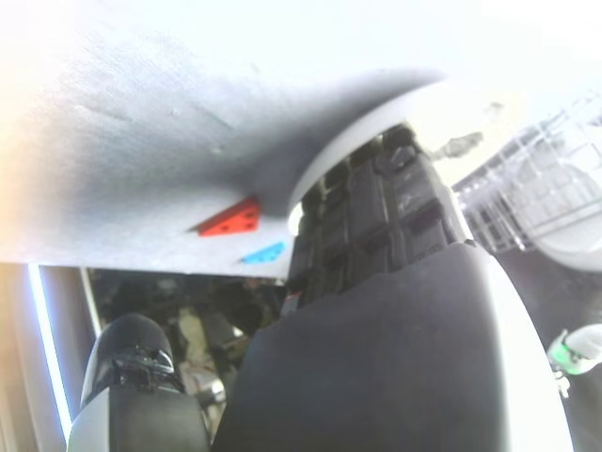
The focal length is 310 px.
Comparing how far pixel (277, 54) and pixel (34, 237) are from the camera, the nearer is pixel (277, 54).
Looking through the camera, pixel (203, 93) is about 12.8cm away.
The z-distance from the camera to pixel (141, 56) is 10.1cm.
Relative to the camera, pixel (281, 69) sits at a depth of 13.4cm.
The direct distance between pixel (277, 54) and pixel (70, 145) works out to 8.9cm.
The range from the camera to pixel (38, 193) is 13.3cm.
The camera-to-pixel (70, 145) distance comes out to 11.8cm.
